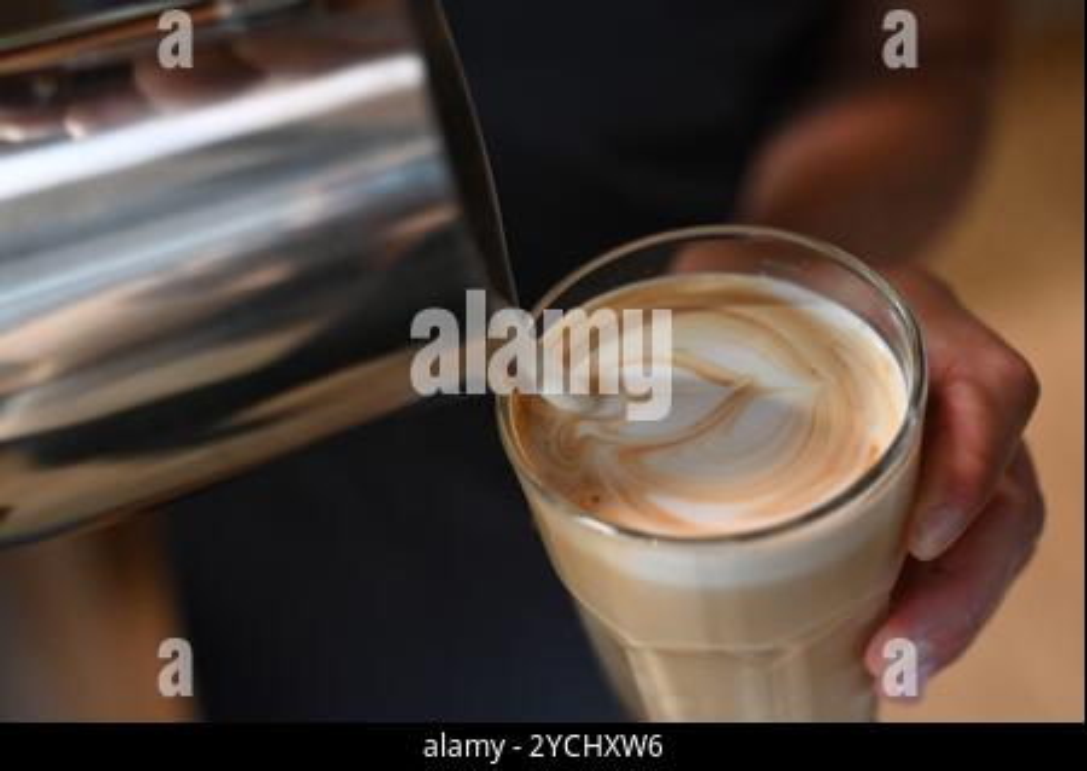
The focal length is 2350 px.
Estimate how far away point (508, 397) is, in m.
0.484
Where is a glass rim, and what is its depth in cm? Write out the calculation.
Position in the image: (805, 516)
Endpoints: (501, 429), (921, 346)
Span in pixels = √((921 - 501)² + (429 - 346)²) = 428 px
Actual span ≈ 8.4 cm
Distance from the camera = focal length × actual span / span in pixels = 2350 × 8.4 / 428 = 46.1 cm
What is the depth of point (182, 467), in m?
0.452
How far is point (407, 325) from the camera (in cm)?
44.0
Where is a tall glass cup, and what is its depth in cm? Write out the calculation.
Position in the image: (745, 581)
Endpoints: (725, 716), (769, 233)
Span in pixels = √((769 - 725)² + (716 - 233)²) = 485 px
Actual span ≈ 10.1 cm
Distance from the camera = focal length × actual span / span in pixels = 2350 × 10.1 / 485 = 48.9 cm
